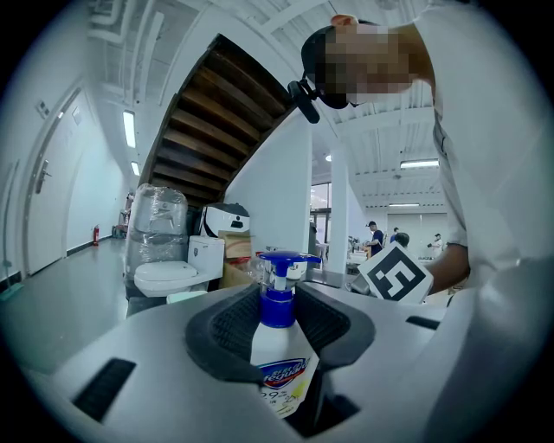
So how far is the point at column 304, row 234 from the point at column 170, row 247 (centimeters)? 127.8
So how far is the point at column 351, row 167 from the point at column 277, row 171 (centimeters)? 227.3
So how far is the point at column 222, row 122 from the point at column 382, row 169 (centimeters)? 352.6
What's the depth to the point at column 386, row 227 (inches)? 171.4
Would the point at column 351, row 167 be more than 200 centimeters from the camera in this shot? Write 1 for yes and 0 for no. 1
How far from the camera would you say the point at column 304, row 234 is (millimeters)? 1258
